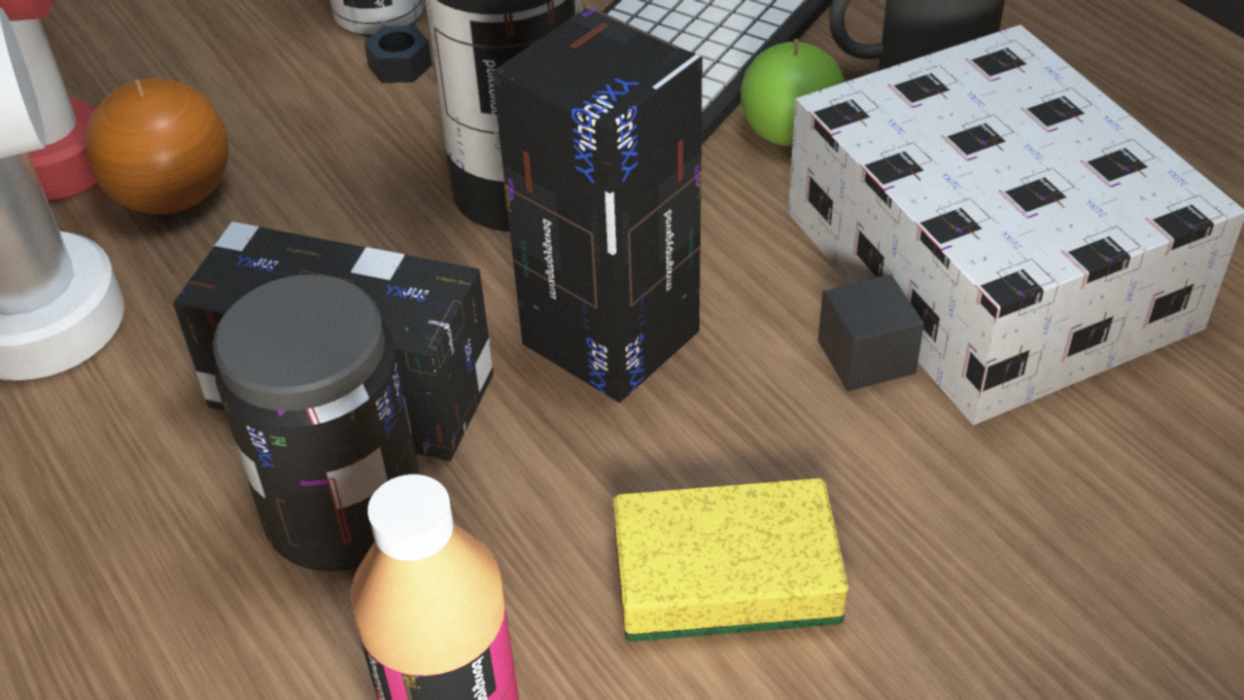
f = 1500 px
The box located at (604, 197) is how far from the sponge located at (728, 560)? Tell me briefly.
My estimate is 7.1 in.
The box located at (604, 197) is how far from the camera? Tell me briefly.
Around 28.0 in.
I'm wondering how far the bottle located at (430, 602) is from the cube located at (870, 332). Tell me briefly.
12.6 in
Camera-to-bottle located at (430, 602) range? Tell me briefly.
It's 22.2 in away.
How far away does pixel (456, 377) sit from the point where this was shot? Tell me briefly.
That's 30.3 in.
